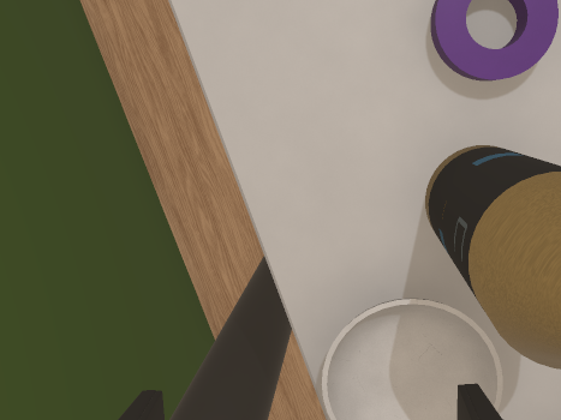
You point straight at the point at x=335, y=171 after moving 0.7 centimetres right and 4.7 centimetres up.
The lateral offset of the bowl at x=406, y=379 from the gripper fingertips is 5.0 centimetres right.
Along the tool axis, the bowl sits beyond the tool tip by 16.1 centimetres.
